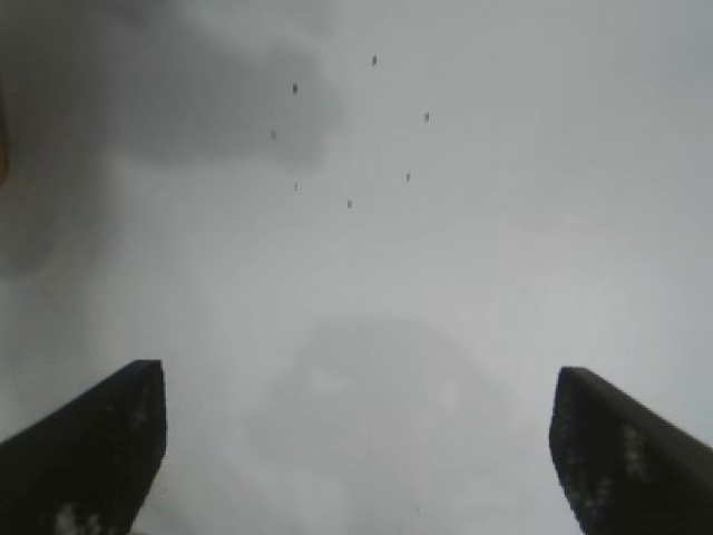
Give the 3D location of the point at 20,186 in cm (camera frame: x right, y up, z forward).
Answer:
(-19.3, 3.9, 32.7)

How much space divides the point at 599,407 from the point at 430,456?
26.8cm

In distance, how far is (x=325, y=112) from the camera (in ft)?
1.009

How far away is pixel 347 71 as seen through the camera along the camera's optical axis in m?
0.303

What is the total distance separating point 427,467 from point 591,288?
0.144 metres

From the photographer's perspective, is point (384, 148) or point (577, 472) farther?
point (384, 148)

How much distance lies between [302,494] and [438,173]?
212mm

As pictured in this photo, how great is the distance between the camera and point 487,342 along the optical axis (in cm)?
33.0

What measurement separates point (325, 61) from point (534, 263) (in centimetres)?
15.7

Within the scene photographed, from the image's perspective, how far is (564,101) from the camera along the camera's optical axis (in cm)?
29.9

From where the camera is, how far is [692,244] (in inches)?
12.26

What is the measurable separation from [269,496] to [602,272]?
0.239 metres

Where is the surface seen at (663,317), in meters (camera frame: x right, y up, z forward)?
(0.168, -0.034, 0.320)

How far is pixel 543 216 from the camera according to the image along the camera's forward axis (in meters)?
0.312

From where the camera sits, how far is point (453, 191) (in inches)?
12.29

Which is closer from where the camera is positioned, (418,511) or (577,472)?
(577,472)

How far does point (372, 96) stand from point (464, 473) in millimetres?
227

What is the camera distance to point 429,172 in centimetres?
31.1

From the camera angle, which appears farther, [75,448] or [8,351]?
[8,351]

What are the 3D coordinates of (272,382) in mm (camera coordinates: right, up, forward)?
(-53, -77, 344)

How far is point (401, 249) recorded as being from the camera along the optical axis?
1.057 ft
